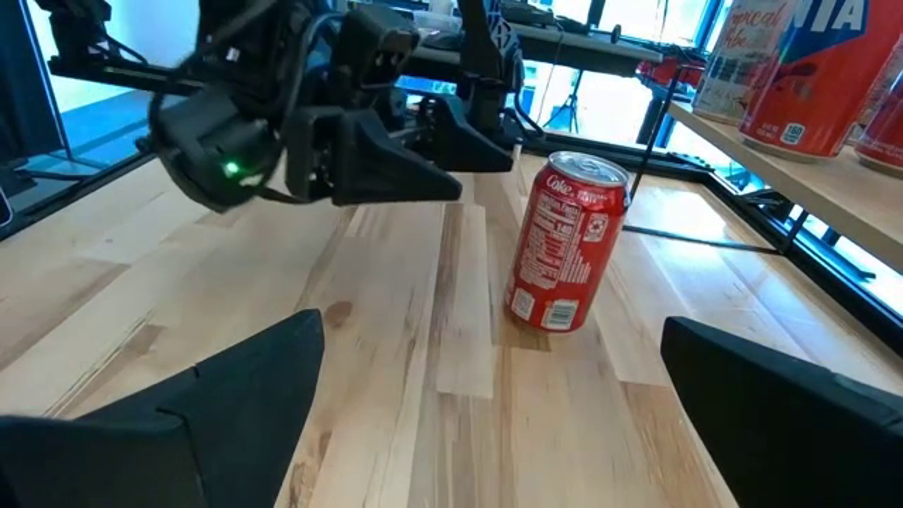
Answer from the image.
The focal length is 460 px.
If a robot used the red cola can located at (879,148)'s position as its estimate of where the red Coca-Cola can located at (579,205) is, which way would that estimate be off in the image, right or left?
Answer:
Right
If this image were projected onto a thin screen and watched from in front of the screen, would the red Coca-Cola can located at (579,205) appear to the left or right of the red cola can located at (879,148)?
Answer:
Left
